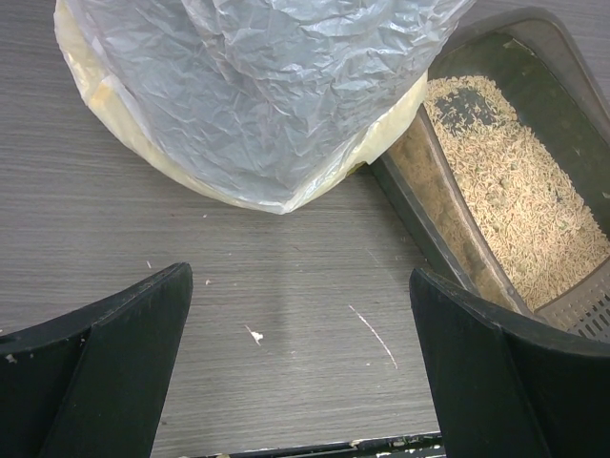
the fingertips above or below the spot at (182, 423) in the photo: above
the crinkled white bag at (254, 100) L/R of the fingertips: left
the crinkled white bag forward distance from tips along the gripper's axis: 8.9 centimeters
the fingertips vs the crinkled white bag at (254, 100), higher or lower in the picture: lower
